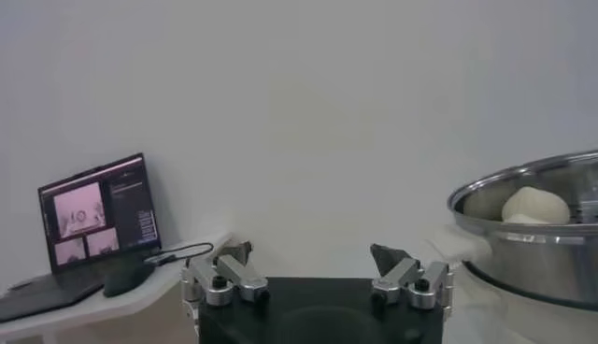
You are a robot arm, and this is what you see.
depth of pixel (373,44) (centimetres) ... 70
depth of pixel (574,50) (centimetres) ... 60
depth of pixel (476,261) (centimetres) ... 34
depth of pixel (547,172) (centimetres) ... 43
depth of pixel (471,247) (centimetres) ... 32
